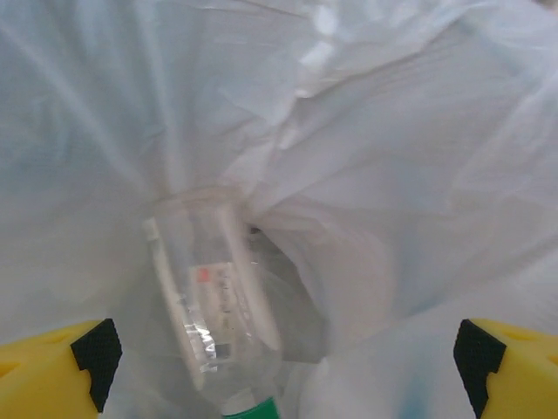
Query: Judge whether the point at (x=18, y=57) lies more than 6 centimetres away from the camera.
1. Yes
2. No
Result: 1. Yes
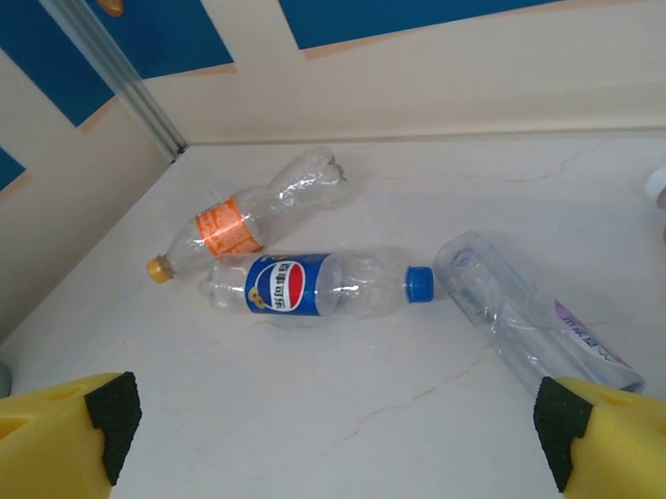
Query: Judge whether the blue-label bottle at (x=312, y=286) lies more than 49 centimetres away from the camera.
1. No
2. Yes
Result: 1. No
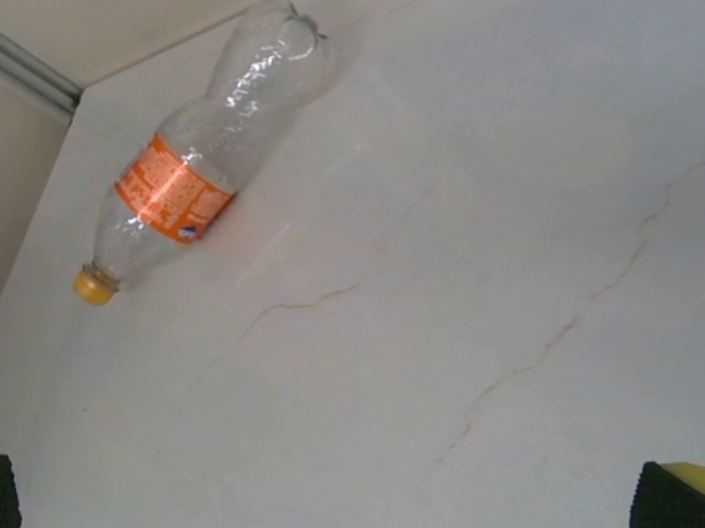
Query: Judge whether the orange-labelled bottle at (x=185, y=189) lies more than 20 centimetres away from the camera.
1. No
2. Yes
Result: 2. Yes
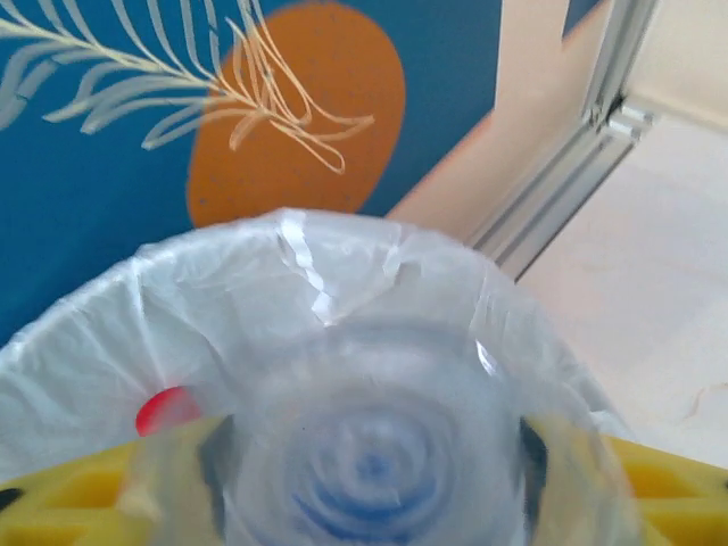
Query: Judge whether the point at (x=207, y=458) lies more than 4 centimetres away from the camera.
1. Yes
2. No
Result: 1. Yes
